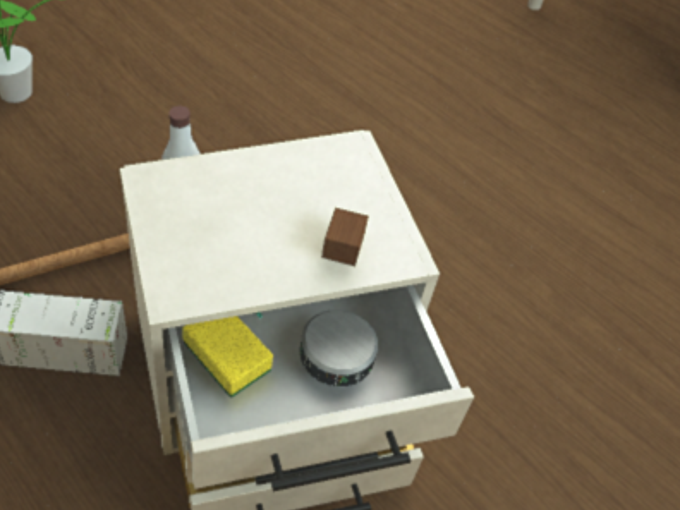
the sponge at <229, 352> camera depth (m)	0.89
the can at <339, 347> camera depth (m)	0.91
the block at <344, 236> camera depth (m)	0.88
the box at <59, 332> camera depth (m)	1.06
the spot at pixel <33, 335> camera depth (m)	1.05
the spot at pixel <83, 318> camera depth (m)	1.07
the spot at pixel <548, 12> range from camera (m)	1.80
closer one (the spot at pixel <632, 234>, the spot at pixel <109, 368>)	spot at pixel <109, 368>
